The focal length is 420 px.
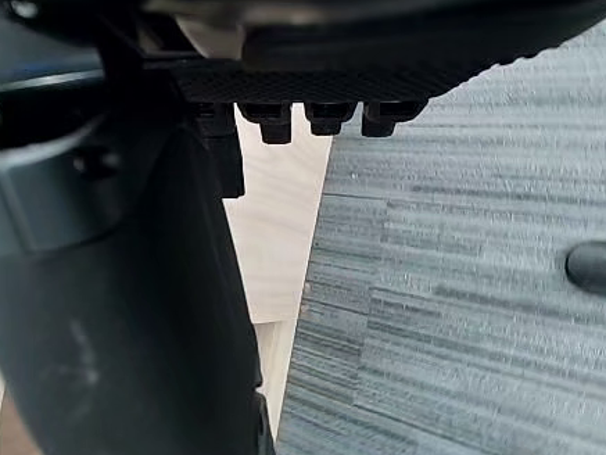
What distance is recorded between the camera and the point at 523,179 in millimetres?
561

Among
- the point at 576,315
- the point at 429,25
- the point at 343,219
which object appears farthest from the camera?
the point at 343,219

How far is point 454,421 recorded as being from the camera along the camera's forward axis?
56.7 cm

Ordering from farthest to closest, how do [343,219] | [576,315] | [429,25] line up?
1. [343,219]
2. [576,315]
3. [429,25]

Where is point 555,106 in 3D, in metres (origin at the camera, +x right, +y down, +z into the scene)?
(0.335, -0.161, 0.552)

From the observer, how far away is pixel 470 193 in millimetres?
593

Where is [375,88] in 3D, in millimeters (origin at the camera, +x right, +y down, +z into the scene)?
(14, -27, 80)

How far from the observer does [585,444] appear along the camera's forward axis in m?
0.492

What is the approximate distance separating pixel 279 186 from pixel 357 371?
307 millimetres

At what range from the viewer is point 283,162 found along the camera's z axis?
1.979 feet

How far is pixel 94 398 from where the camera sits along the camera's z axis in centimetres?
5.6

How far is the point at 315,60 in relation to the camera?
0.062 m

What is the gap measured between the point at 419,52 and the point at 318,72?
0.020m

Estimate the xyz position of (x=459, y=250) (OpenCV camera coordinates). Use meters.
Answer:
(0.222, 0.032, 0.592)

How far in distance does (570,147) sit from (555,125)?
0.119ft

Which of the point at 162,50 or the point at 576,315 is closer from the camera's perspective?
the point at 162,50

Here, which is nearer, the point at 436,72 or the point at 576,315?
the point at 436,72

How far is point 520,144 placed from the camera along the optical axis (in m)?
0.568

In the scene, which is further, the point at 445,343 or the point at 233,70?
the point at 445,343

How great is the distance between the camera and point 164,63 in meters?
0.061

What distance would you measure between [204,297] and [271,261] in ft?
1.862

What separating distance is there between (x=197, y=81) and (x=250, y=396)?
0.055 metres

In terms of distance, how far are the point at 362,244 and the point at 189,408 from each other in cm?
61.6
